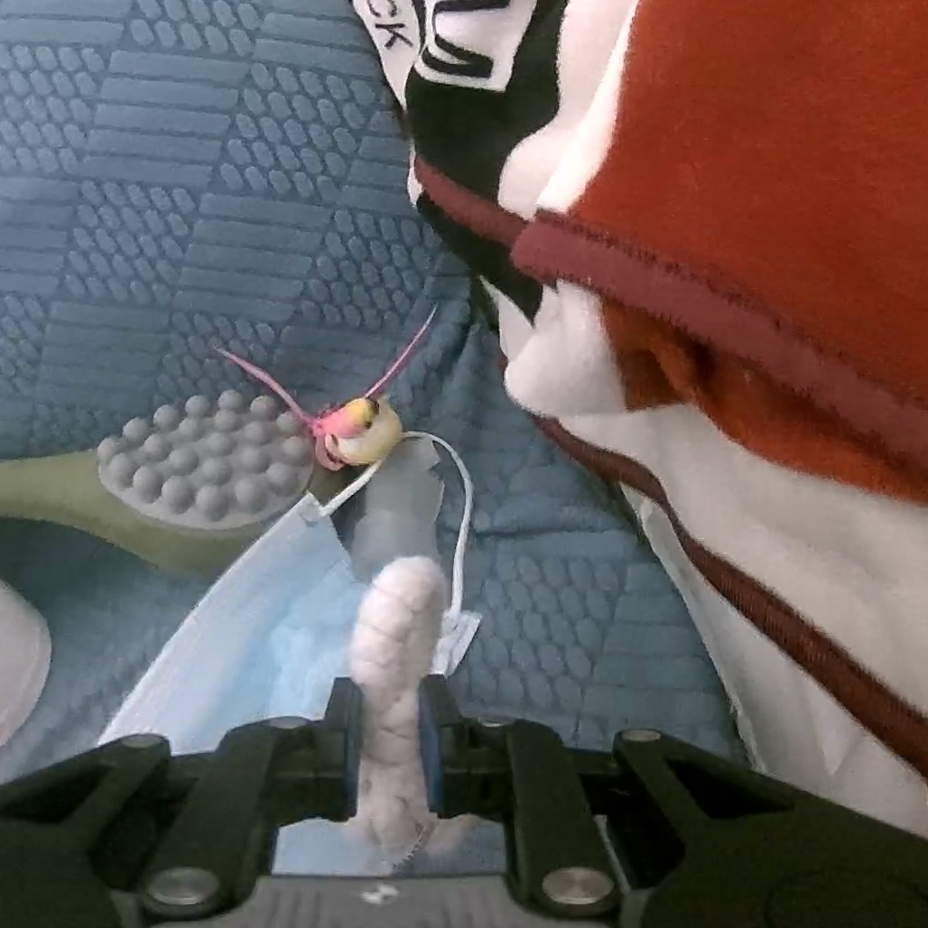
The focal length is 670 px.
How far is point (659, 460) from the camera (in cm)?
18.0
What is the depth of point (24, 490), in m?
0.292
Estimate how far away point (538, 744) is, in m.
0.091
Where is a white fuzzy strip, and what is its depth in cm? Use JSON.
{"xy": [394, 662], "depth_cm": 14.2}
